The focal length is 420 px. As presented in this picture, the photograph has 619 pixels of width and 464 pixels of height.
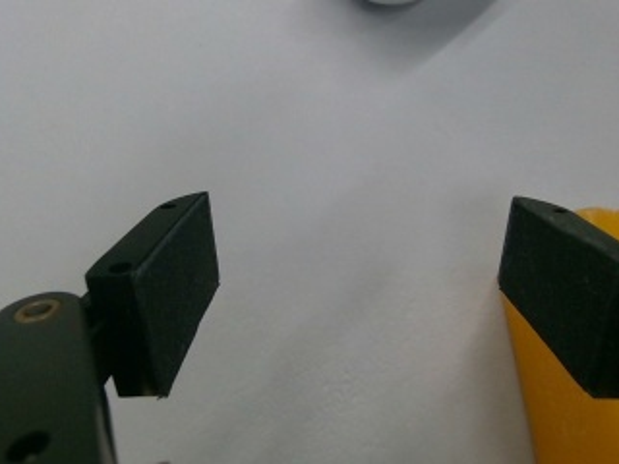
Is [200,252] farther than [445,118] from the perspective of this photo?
No

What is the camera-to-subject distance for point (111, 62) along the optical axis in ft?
0.783

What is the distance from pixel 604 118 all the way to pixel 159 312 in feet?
0.785

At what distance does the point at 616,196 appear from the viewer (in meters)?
0.196

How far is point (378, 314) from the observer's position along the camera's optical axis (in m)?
0.179

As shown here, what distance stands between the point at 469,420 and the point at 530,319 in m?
0.087

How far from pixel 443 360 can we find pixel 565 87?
16.5 centimetres

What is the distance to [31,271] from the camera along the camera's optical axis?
0.192 meters

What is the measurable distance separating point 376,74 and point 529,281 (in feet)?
0.551

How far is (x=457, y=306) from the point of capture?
0.586ft

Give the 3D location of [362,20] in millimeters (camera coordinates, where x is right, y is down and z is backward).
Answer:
(32, -125, -246)

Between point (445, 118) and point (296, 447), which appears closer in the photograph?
point (296, 447)

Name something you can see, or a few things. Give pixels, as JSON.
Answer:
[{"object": "block", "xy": [589, 406]}]

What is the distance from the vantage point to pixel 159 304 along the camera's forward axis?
8.0cm

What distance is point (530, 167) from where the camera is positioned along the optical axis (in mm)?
204

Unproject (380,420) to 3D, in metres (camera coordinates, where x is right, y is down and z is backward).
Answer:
(0.028, 0.074, -0.162)

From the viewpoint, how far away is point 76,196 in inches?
8.11

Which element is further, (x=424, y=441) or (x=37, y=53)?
(x=37, y=53)
